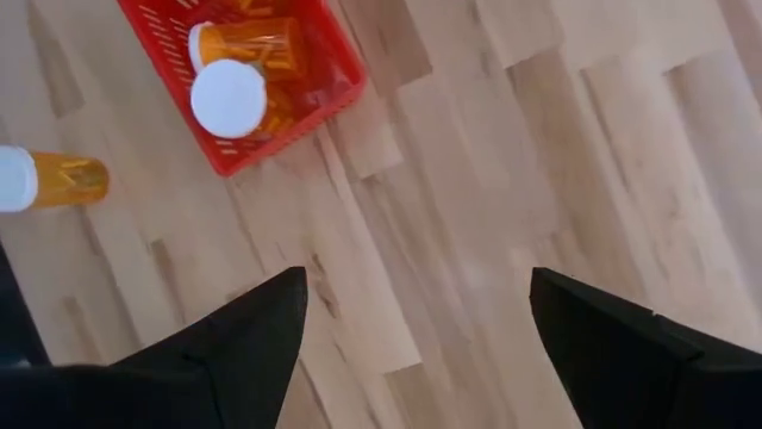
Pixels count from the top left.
Input: Is the separation between the white cap at <229, 91> and the tool tip below 10 centimeters?
(a) No
(b) Yes
Output: a
Input: fingertips—the translucent orange pill bottle at <45, 179> distance?
(a) 43.4 centimeters
(b) 63.0 centimeters
(c) 29.9 centimeters
Output: c
